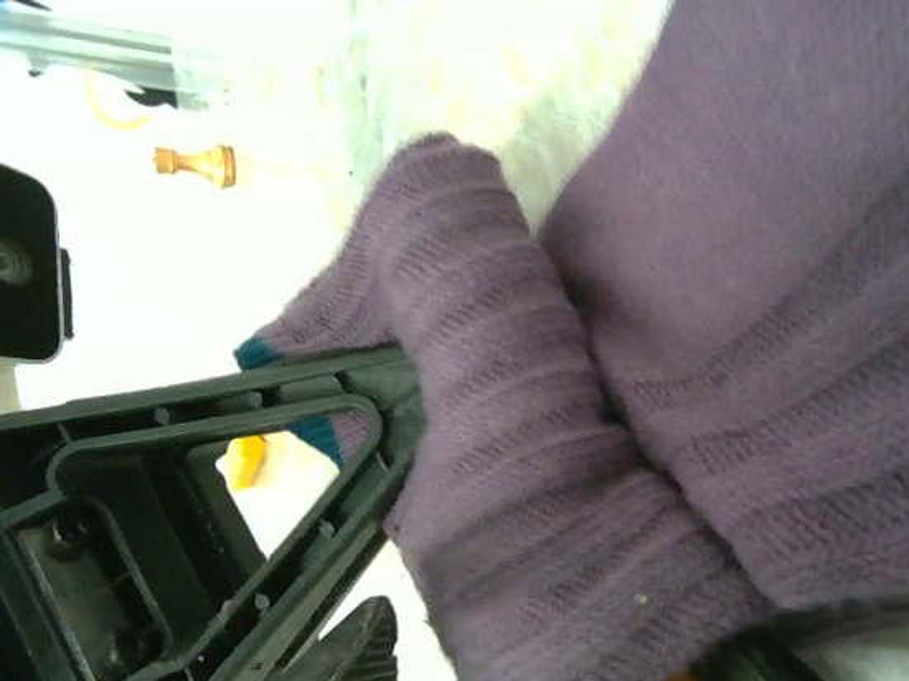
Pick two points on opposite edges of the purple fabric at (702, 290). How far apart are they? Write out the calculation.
True size ≈ 7.3 cm
Edges: (630, 95), (821, 608)
Size in the image = √((821 - 630)² + (608 - 95)²) = 547 px
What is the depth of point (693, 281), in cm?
8.7
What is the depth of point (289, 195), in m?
0.306
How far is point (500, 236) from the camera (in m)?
0.093
